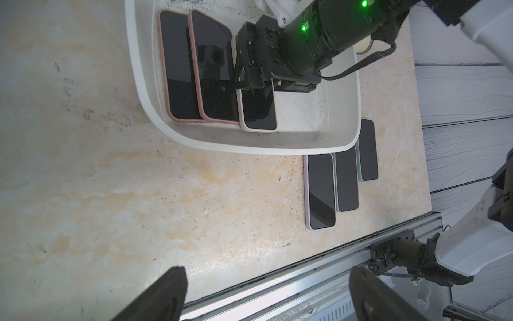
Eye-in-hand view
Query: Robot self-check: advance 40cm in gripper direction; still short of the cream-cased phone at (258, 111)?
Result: no
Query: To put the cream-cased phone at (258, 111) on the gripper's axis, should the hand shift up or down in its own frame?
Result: up
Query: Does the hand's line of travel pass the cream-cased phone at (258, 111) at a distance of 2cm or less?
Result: no
